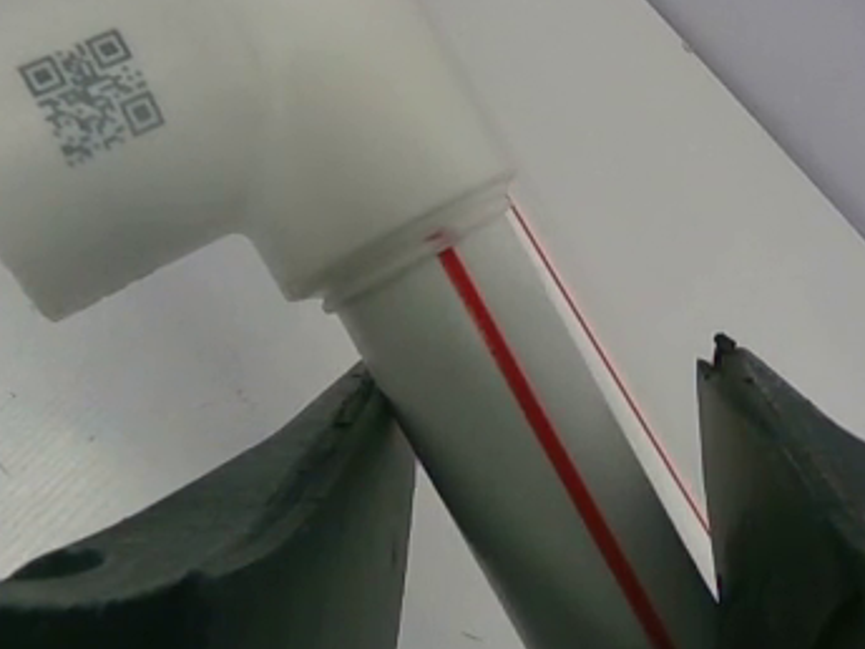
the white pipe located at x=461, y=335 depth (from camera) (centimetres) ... 12
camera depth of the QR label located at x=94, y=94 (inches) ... 4
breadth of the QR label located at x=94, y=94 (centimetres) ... 1
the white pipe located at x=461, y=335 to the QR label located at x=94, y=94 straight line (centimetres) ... 5
